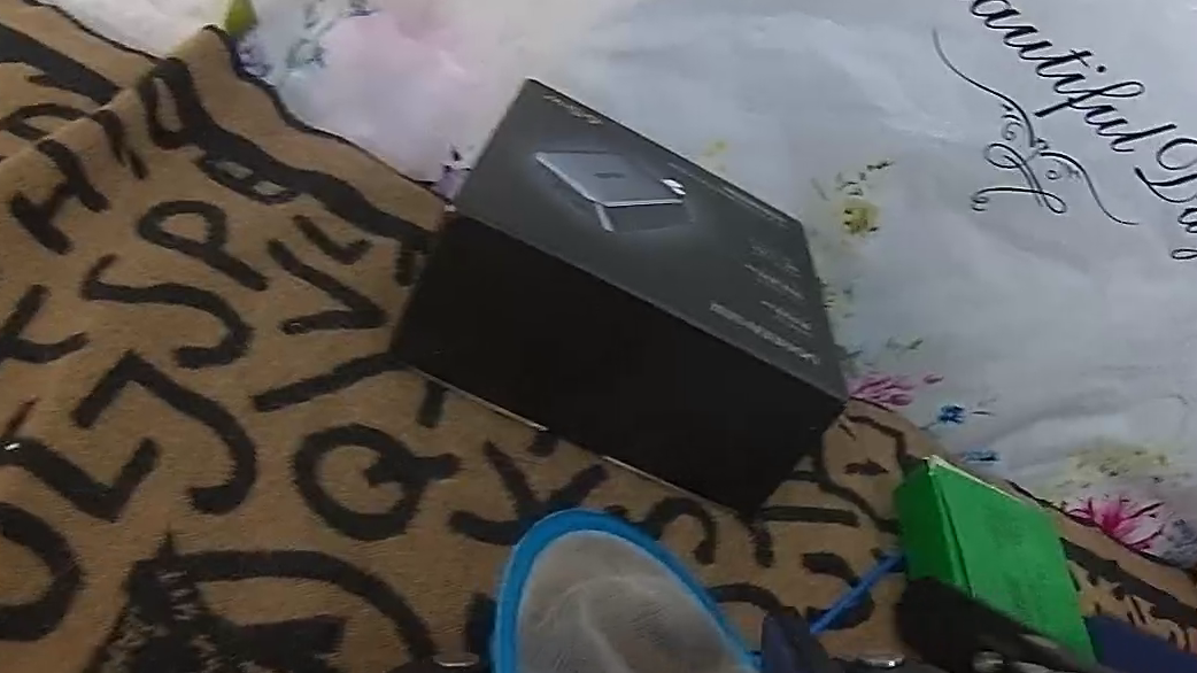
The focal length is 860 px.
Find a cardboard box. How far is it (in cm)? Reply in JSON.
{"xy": [601, 286], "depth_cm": 17.2}
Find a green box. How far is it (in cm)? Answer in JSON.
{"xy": [971, 535], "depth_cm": 22.4}
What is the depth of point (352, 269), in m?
0.198
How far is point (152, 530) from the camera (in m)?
0.126
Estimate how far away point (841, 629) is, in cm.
20.1
